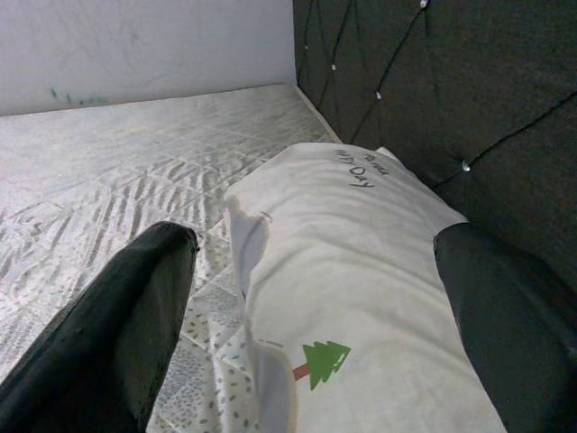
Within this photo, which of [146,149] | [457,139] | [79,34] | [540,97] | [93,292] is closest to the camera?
[93,292]

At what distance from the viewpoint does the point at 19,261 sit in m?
0.650

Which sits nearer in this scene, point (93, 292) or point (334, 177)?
point (93, 292)

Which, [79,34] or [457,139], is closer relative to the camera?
[457,139]

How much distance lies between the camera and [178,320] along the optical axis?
0.299ft

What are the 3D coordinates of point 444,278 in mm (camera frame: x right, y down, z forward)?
(43, 18, 100)

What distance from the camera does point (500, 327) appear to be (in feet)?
0.246

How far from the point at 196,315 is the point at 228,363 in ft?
0.315

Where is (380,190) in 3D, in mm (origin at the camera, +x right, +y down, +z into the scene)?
(118, -29, 468)

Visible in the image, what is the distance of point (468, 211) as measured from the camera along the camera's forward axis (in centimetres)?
49.8

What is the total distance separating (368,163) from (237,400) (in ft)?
1.179

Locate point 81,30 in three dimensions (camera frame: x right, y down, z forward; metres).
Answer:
(-0.650, -0.577, 1.154)

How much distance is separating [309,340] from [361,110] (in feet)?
1.885

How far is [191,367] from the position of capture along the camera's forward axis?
47.8 centimetres

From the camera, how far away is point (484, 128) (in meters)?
0.442

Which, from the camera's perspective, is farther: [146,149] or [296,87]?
[296,87]

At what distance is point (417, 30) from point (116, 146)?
31.67 inches

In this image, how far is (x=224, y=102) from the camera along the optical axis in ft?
3.970

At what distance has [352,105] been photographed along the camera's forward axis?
84.0 centimetres

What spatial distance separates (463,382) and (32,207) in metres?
0.856

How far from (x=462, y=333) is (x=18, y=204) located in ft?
3.091

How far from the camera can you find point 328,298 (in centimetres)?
36.0

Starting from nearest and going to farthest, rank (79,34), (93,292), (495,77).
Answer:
(93,292) → (495,77) → (79,34)
